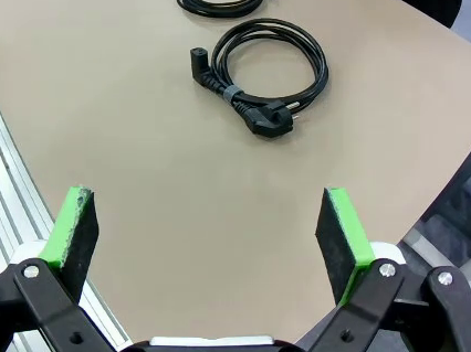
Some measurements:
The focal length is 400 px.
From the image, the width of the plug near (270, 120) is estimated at 33 mm.
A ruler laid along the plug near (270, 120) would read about 49 mm.
